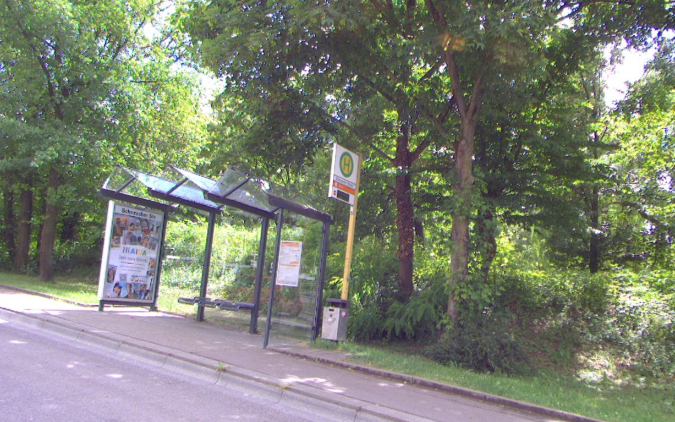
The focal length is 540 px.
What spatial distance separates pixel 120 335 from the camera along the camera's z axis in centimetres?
830

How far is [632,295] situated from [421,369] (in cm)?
856

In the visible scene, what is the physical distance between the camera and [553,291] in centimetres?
1388

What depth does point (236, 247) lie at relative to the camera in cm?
1942

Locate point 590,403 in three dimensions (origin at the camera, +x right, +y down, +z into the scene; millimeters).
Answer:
(3488, 2542, 7085)

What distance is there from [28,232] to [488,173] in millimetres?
16587

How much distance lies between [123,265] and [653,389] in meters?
10.6

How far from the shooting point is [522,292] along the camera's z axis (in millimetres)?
13773

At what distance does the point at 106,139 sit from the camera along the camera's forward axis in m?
15.6

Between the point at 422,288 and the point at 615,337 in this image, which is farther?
the point at 422,288

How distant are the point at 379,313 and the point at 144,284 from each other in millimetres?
5314

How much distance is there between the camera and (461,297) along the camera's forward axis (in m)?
9.46

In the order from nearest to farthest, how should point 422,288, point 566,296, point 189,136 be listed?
point 566,296
point 422,288
point 189,136

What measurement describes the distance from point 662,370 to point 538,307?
316cm

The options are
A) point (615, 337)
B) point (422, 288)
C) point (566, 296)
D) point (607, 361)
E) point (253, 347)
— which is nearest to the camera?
point (253, 347)

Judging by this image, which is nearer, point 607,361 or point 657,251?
point 607,361

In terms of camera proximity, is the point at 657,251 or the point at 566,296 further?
the point at 657,251

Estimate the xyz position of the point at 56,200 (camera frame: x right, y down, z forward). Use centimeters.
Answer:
(-838, -25, 1694)

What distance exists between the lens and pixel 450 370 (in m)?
8.32

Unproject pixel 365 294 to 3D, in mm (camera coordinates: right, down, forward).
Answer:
(659, 1881, 12595)

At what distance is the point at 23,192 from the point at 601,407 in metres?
19.9

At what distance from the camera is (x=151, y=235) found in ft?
40.4

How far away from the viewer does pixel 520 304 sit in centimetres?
1297
